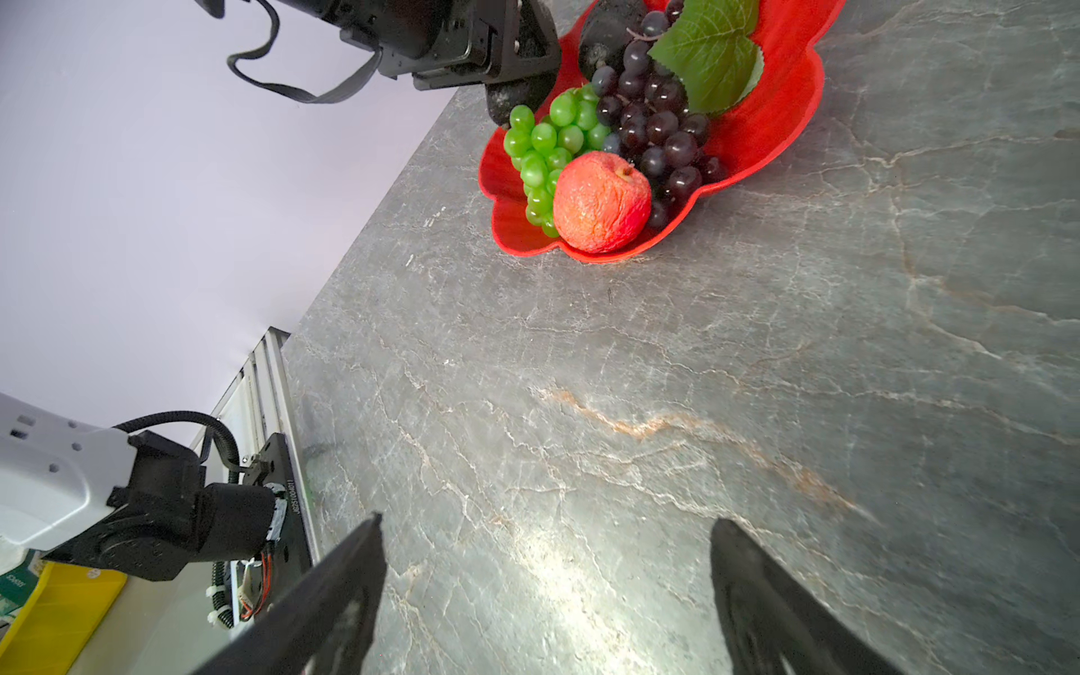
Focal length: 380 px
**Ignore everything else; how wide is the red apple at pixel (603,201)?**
It measures about 5.4 centimeters.

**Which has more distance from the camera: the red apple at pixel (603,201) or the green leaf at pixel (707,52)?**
The green leaf lies farther out.

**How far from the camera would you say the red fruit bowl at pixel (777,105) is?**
Somewhere near 21.5 centimeters.

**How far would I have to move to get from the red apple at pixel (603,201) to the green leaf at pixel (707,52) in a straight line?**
approx 12.4 centimeters

